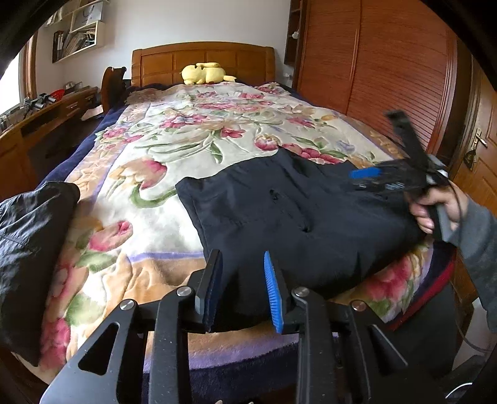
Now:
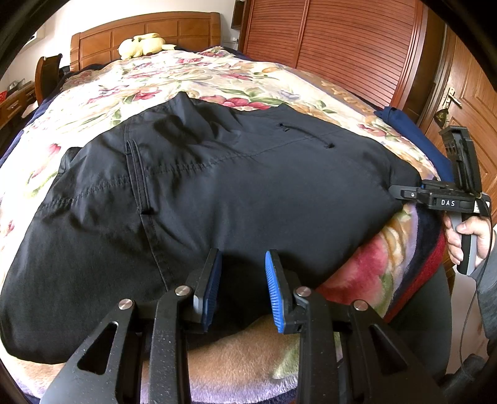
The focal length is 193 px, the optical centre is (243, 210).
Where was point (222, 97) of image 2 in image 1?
[298, 146]
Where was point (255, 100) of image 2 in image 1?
[324, 152]
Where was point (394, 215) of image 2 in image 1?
[417, 245]
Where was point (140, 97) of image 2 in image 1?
[227, 134]
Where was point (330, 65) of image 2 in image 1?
[376, 112]
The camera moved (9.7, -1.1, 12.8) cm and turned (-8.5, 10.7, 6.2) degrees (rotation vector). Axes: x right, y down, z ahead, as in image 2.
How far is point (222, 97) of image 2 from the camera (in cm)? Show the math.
Same point in image 1: (298, 146)
Lens distortion: too large to triangulate
Estimated depth ≈ 43.0 cm
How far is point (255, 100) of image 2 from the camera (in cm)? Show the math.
Same point in image 1: (324, 152)
Lens distortion: too large to triangulate
Estimated depth ≈ 43.8 cm
